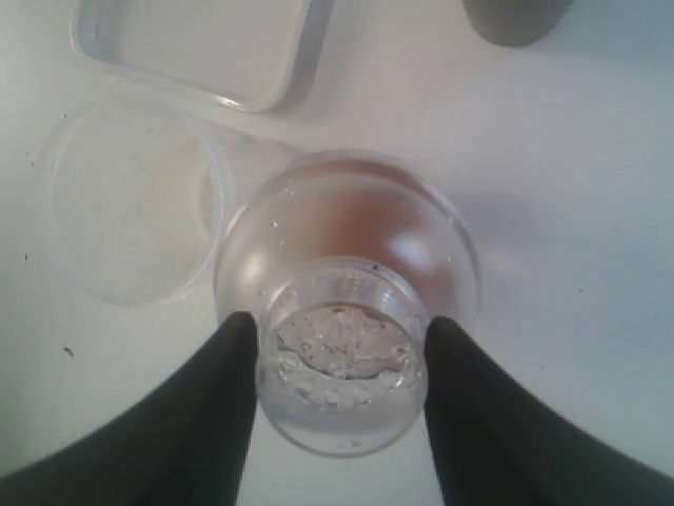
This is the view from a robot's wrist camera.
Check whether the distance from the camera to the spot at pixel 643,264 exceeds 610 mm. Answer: nope
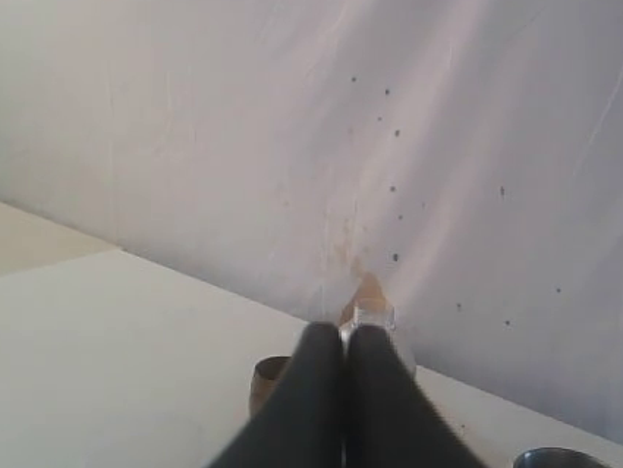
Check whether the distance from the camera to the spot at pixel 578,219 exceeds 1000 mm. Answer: nope
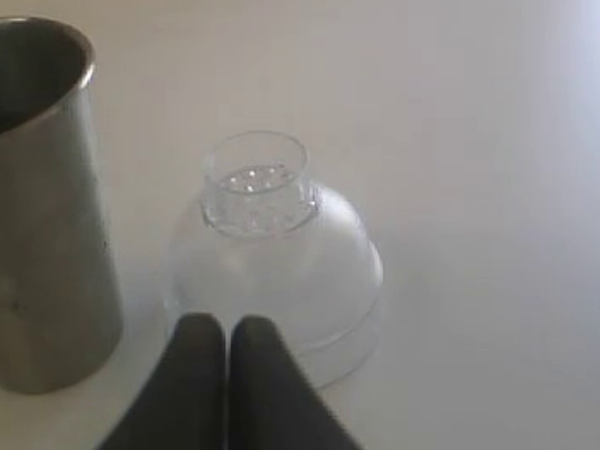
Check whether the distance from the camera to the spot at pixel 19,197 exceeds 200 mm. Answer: yep
